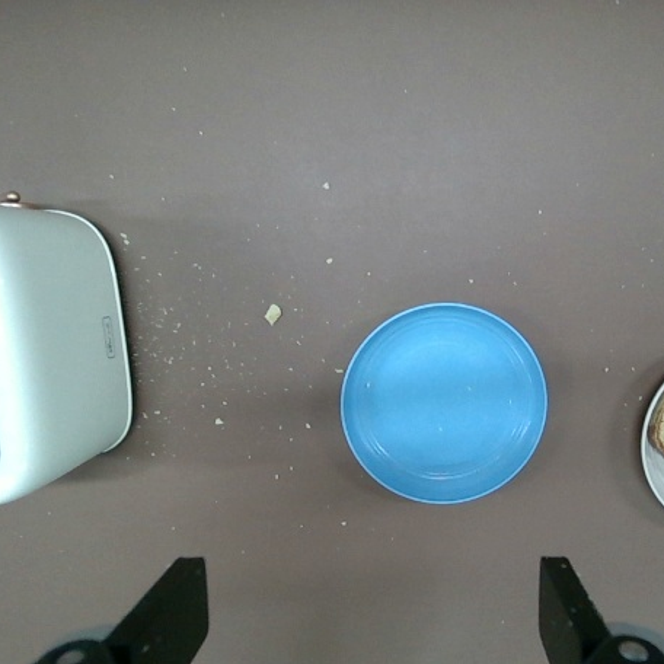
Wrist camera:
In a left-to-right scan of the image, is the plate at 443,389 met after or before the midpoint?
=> after
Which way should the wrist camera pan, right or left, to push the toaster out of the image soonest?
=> right
